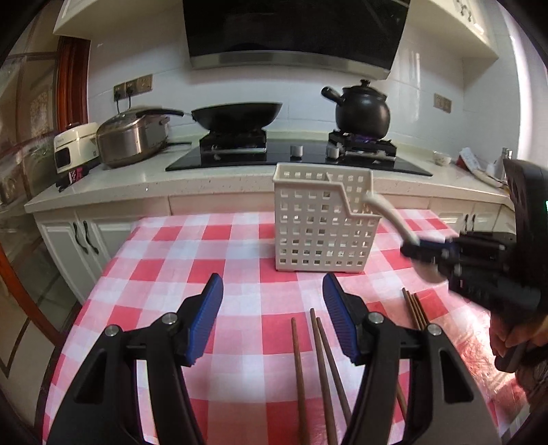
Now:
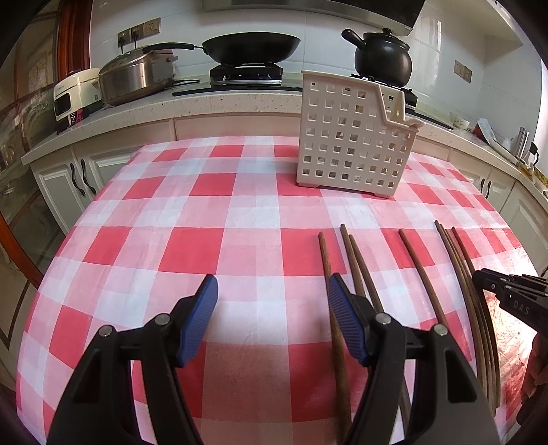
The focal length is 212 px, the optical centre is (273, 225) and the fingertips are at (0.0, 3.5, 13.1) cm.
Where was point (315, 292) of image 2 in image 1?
[287, 366]
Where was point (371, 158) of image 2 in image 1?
[339, 246]
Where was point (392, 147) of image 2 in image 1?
[357, 234]
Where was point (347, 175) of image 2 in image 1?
[319, 261]
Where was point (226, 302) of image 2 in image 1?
[218, 374]
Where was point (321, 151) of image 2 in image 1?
[294, 244]
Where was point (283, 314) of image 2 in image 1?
[262, 384]
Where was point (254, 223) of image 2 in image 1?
[240, 310]
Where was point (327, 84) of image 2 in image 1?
[295, 189]
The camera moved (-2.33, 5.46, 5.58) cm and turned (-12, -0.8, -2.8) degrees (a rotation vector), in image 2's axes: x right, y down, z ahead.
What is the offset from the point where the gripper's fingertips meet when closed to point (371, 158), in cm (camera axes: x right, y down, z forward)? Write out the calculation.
Match in image 1: (339, 246)
Lens distortion: too large to triangulate
Depth by eye ≈ 22.9 cm
Right of the camera ≈ 11.9 cm
Down from the camera ≈ -8.1 cm
From the fingertips = (right, down, depth) - fingertips = (11.9, -8.1, 22.9) - (0.0, 3.5, 13.1) = (11.9, -11.6, 9.8) cm
Between the fingers? no
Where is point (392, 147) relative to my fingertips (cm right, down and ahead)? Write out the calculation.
Match in image 1: (357, 234)
Lens distortion: too large to triangulate
Depth by eye ≈ 21.5 cm
Right of the camera ≈ 14.4 cm
Down from the camera ≈ -9.5 cm
From the fingertips = (right, down, depth) - fingertips = (14.4, -9.5, 21.5) - (0.0, 3.5, 13.1) = (14.4, -13.0, 8.4) cm
Between the fingers? no
